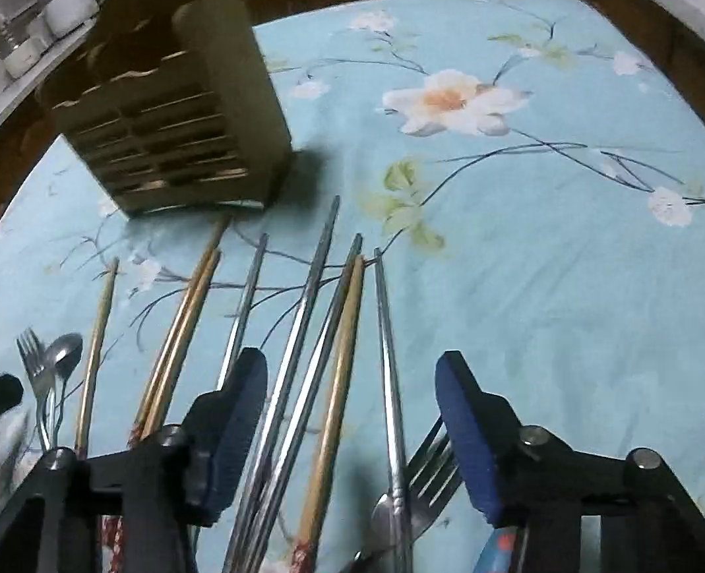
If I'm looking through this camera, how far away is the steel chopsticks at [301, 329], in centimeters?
20.2 cm
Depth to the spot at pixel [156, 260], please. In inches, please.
10.2 in
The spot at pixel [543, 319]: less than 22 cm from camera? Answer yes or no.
yes
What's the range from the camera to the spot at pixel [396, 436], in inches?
6.4 in
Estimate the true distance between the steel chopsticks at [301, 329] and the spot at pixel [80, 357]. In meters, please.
0.164 m
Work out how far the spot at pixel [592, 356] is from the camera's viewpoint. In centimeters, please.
15.6 cm
